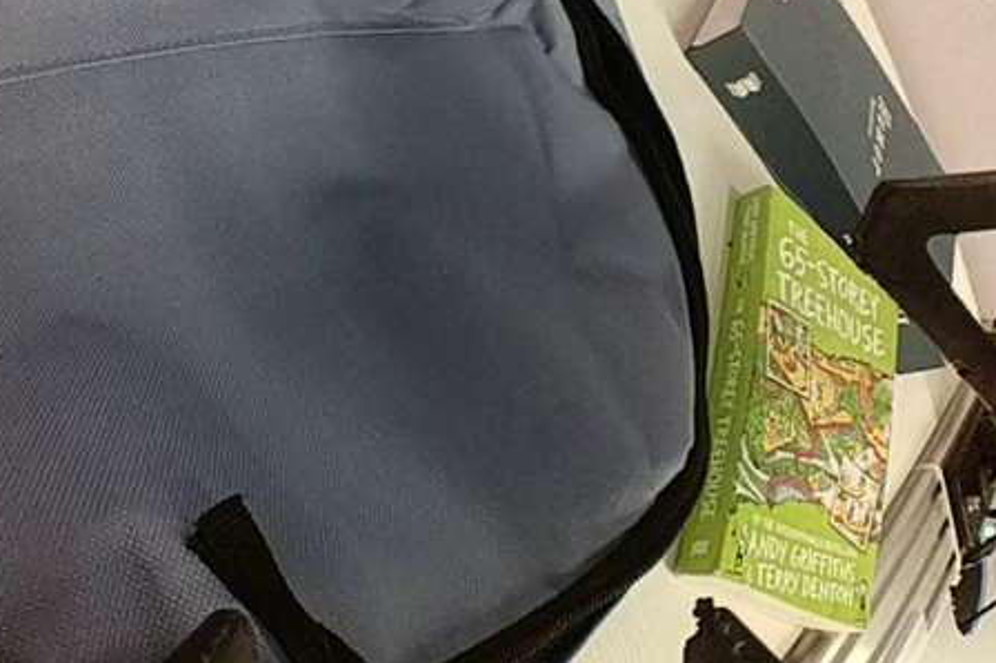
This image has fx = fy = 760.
**Compared with the right side of the image, does the left side show less or more of the book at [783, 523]?
[a] more [b] less**
b

**Suppose the book gets flicked horizontally so it crosses the whole picture before leaving. Does it go left or right?
[a] right [b] left**
b

